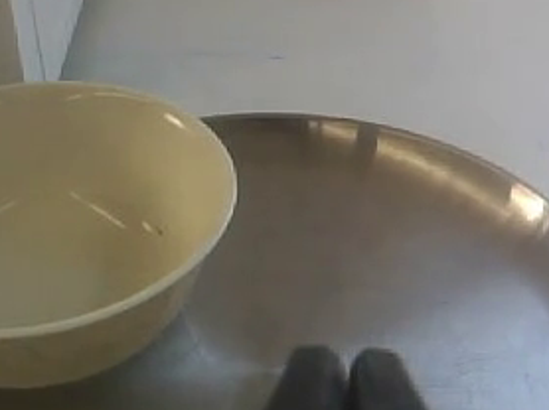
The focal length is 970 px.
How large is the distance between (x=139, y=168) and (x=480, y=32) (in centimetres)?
21.7

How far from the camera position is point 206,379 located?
309 millimetres

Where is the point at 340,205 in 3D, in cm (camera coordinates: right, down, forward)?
(2.5, 0.0, 37.1)

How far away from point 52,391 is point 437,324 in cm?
12.4

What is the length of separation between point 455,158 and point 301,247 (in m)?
0.073

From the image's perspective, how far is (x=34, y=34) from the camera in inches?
15.52

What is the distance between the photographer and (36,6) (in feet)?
1.305

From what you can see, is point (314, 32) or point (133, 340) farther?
point (314, 32)

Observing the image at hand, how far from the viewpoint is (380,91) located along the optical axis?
0.446m

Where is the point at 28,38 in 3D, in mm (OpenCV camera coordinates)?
(-96, -65, 387)

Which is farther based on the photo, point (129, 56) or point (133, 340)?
point (129, 56)

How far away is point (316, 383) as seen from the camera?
0.105m

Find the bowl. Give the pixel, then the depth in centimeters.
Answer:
(18, 227), 35.7 centimeters

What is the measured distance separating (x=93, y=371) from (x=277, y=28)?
0.247 meters

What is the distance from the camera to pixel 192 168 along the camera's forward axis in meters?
0.339

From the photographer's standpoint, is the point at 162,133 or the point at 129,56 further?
the point at 129,56

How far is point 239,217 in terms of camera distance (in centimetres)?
36.7

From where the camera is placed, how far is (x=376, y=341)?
12.54 inches

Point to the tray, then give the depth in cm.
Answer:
[524, 324], 32.0 cm
